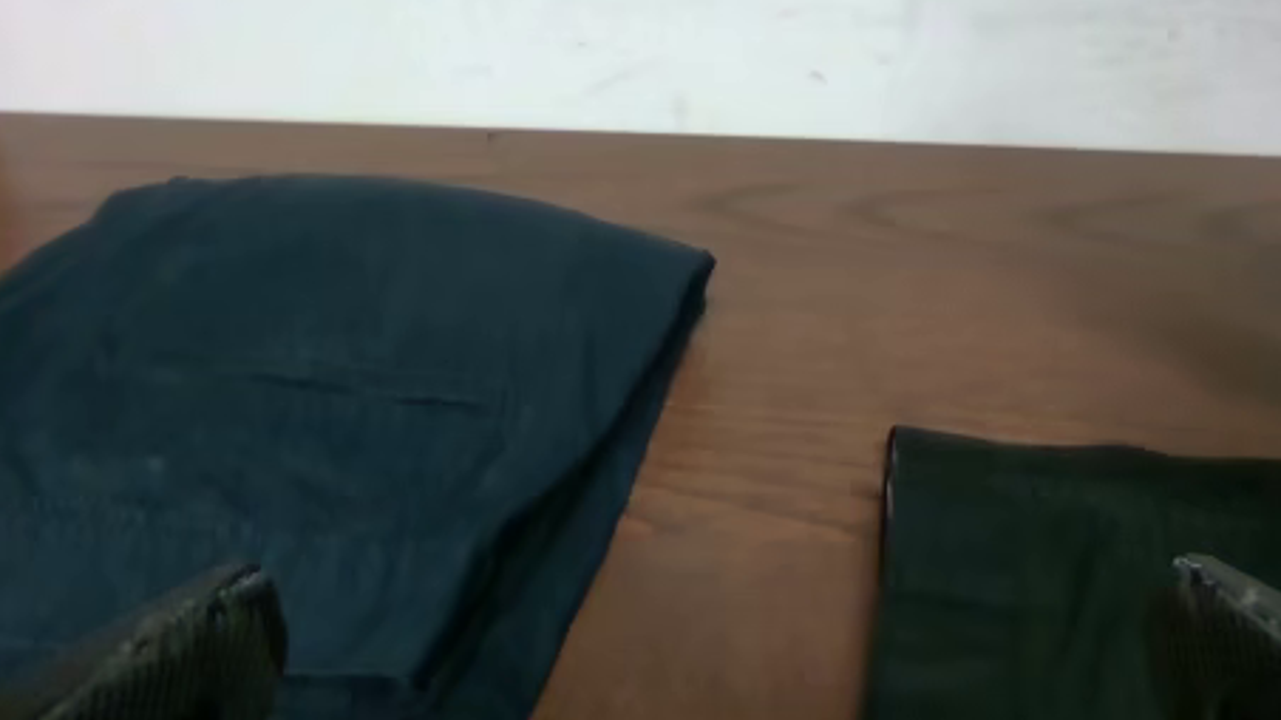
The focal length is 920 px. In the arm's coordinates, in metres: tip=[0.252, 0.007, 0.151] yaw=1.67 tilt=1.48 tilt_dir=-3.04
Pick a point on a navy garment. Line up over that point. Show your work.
Navy garment: pixel (313, 378)
Where the gripper would land: below the image
Gap right in the image ≈ -0.138 m
Gap up in the image ≈ 0.188 m
Image right, in the arm's axes = (cos(yaw), sin(yaw)) = (cos(1.67), sin(1.67)) = (-0.099, 0.995)
Image up, in the arm's axes = (-sin(yaw), cos(yaw)) = (-0.995, -0.099)
Move = gap right · image right + gap up · image up = -0.138 · (-0.099, 0.995) + 0.188 · (-0.995, -0.099) = (-0.173, -0.156) m
Target = tip + move = (0.252, 0.007) + (-0.173, -0.156) = (0.079, -0.149) m
Distance to move = √((-0.173)² + (-0.156)²) = 0.233 m
Already lined up (within 0.02 m)? 0.233 ≥ 0.02, so no
